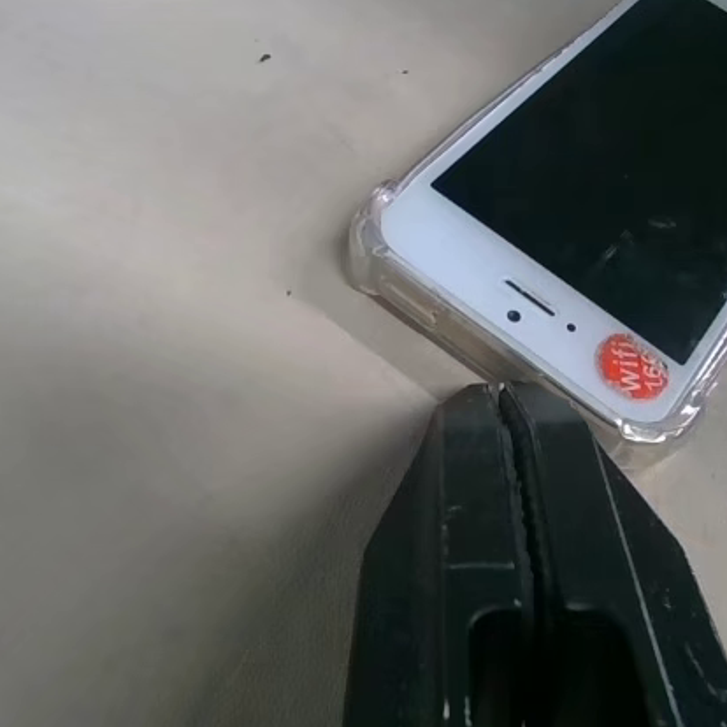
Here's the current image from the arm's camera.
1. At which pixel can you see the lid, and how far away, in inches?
This photo doesn't show any lid.
